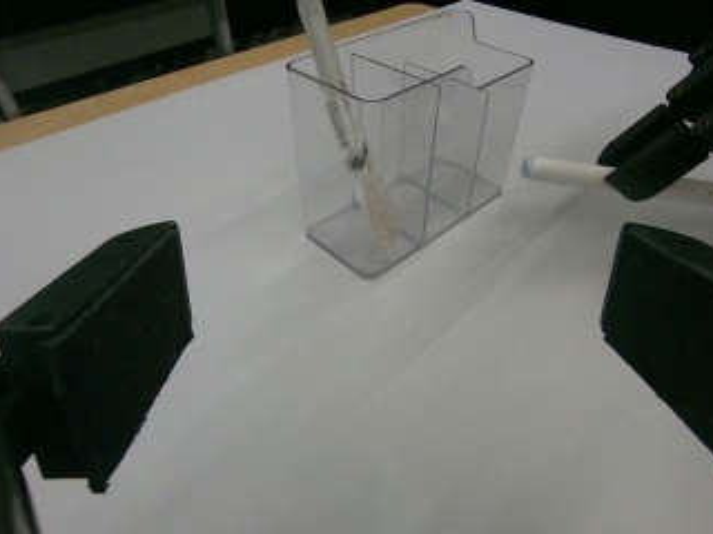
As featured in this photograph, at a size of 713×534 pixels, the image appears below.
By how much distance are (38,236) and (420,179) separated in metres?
0.24

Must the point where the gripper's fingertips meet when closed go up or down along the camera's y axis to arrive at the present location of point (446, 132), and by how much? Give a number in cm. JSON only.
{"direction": "up", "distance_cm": 6.8}

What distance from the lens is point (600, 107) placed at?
41.2 cm

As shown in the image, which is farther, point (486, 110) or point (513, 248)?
point (513, 248)

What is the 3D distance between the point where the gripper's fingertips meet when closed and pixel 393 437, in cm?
11.0

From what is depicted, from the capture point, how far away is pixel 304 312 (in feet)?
0.82

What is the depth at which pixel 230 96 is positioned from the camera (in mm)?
443

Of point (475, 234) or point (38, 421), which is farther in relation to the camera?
point (475, 234)

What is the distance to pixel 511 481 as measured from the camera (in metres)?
0.18

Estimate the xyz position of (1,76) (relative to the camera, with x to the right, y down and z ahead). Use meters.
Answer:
(-1.035, -0.555, 1.408)

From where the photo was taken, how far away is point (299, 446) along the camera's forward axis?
0.20 metres

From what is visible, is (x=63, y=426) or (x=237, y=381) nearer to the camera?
(x=63, y=426)

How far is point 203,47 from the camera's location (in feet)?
6.07

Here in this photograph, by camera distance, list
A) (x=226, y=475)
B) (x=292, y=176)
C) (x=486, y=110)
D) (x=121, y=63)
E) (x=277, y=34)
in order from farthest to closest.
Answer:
(x=277, y=34) > (x=121, y=63) > (x=292, y=176) > (x=486, y=110) > (x=226, y=475)

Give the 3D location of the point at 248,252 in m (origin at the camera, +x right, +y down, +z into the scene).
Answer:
(-0.063, -0.008, 0.284)

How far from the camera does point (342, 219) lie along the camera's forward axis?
25.4 centimetres

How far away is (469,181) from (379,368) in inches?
4.91

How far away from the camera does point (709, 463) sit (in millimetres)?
186

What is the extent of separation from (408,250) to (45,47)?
1675 mm

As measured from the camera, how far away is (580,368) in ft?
0.72

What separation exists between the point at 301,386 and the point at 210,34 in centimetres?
191.6

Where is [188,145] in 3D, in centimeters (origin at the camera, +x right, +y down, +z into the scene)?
(-13.1, -9.5, 37.8)

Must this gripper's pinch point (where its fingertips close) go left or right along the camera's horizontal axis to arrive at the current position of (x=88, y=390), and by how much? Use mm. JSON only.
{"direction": "left", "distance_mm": 46}

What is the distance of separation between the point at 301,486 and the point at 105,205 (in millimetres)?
235

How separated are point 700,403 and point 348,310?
184 millimetres

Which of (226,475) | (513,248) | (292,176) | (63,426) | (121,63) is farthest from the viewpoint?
(121,63)

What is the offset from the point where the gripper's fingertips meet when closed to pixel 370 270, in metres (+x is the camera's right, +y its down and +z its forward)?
(-0.003, 0.000, 0.153)
